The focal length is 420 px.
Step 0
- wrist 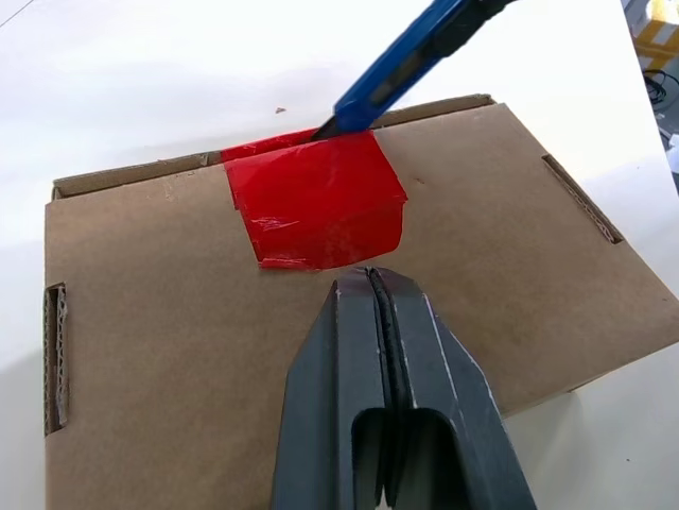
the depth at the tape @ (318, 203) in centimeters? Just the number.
12.1

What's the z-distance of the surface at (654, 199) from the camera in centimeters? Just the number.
22.0

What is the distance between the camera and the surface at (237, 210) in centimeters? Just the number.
12.0

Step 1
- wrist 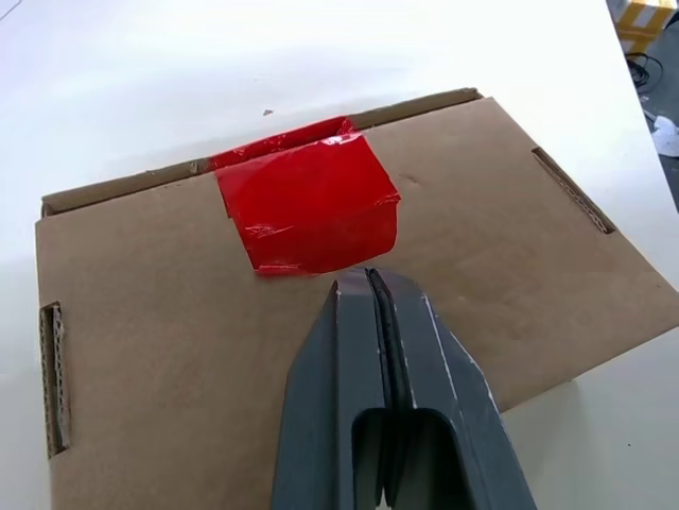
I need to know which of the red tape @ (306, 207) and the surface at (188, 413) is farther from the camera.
red tape @ (306, 207)

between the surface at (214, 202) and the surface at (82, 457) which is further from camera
surface at (214, 202)

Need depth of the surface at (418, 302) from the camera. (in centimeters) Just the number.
7.7

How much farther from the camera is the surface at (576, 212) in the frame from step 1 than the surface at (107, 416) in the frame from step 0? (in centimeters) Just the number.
3.0

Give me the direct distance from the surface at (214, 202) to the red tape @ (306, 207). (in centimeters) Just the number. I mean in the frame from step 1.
2.6

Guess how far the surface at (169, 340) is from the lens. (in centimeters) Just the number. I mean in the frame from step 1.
9.7

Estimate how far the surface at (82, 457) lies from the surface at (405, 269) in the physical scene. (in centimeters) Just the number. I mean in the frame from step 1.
8.1

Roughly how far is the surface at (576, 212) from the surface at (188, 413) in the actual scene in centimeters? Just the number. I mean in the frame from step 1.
11.4

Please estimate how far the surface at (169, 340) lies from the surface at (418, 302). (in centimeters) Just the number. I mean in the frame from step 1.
5.9

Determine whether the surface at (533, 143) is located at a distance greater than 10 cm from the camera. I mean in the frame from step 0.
yes

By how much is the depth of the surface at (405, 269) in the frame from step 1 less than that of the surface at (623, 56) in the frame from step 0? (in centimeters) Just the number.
18.0

